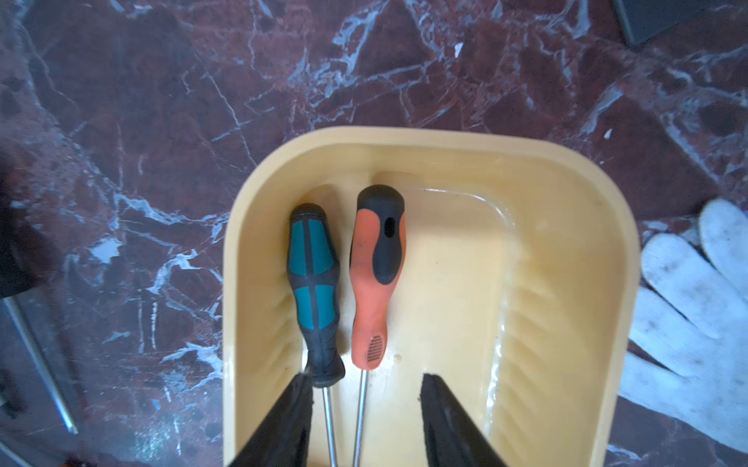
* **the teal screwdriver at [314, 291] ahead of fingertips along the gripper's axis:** 5.3cm.
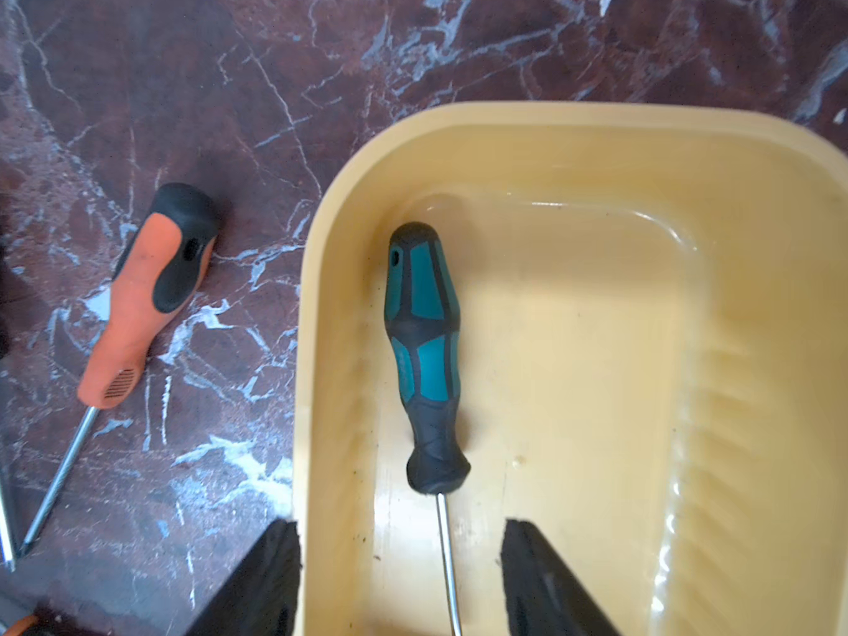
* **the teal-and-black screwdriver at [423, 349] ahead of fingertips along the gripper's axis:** 6.8cm.
